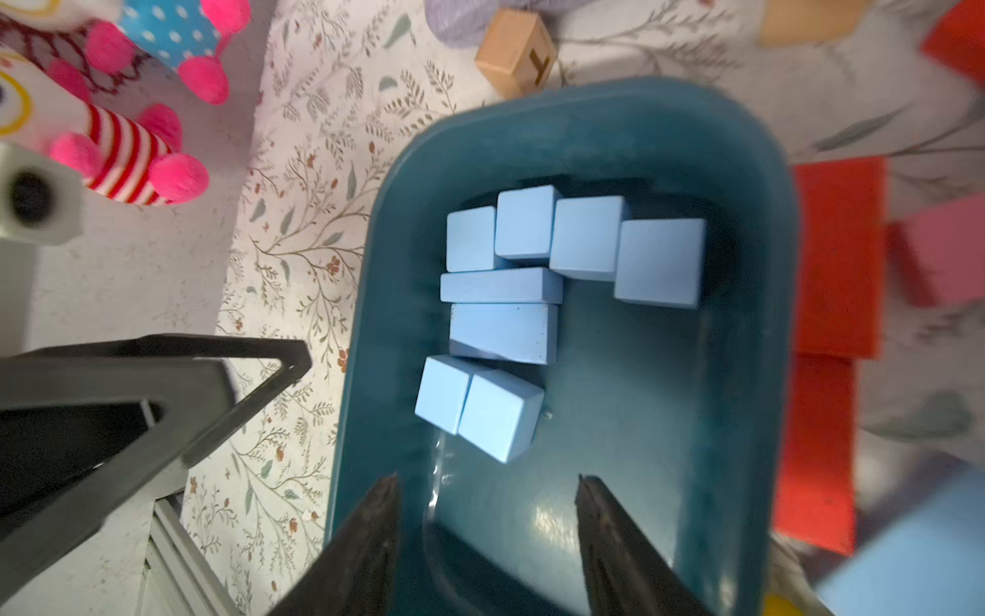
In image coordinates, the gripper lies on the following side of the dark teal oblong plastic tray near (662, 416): left.
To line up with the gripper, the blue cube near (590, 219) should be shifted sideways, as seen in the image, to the left.
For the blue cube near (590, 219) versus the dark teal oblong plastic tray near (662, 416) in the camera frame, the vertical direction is up.
